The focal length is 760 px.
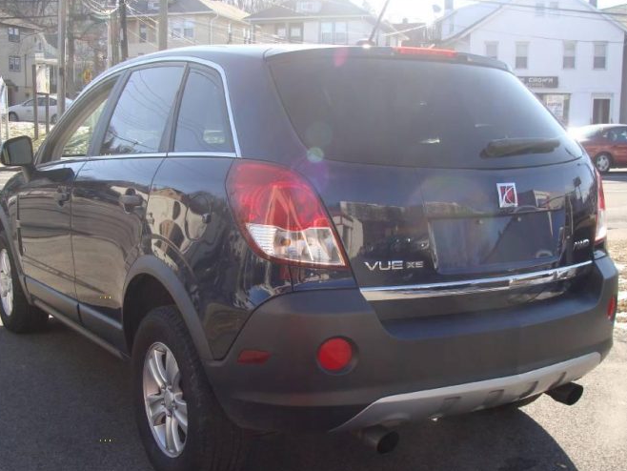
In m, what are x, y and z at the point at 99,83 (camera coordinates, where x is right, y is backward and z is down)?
(-1.26, -4.45, -0.89)

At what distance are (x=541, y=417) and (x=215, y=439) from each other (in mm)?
1963

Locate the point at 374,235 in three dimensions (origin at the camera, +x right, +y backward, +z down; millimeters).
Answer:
(222, -2756, 2)

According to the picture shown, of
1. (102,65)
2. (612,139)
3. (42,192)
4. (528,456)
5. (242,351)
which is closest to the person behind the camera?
(242,351)

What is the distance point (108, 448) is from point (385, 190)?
190cm

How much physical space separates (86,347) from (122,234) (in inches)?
79.9

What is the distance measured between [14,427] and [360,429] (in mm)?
1999

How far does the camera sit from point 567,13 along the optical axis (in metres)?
46.3

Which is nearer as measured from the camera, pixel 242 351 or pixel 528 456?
pixel 242 351

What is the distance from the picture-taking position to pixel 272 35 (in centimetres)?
5827

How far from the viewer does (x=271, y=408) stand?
2.71 m

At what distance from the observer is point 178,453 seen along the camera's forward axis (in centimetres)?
316

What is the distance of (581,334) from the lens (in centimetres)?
316

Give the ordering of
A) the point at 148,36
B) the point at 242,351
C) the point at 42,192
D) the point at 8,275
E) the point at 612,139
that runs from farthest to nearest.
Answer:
the point at 148,36 → the point at 612,139 → the point at 8,275 → the point at 42,192 → the point at 242,351

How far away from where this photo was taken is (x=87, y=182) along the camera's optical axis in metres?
4.03

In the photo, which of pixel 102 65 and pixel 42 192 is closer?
pixel 42 192

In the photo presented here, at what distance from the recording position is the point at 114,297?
3671 mm

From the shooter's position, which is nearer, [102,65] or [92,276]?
[92,276]

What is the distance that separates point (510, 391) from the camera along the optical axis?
9.63 feet

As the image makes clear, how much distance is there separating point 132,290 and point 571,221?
1.96 meters

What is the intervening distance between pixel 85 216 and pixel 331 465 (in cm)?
180

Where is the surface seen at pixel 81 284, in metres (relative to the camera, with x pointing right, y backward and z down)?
(-1.27, -4.11, 0.27)

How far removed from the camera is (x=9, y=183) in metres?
5.34
